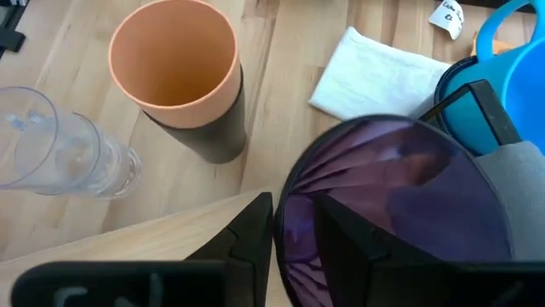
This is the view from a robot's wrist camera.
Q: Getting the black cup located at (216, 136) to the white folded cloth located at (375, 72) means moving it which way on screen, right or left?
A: right
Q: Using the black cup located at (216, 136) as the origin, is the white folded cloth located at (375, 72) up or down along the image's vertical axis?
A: up
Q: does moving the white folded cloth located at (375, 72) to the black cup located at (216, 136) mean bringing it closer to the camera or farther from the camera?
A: closer
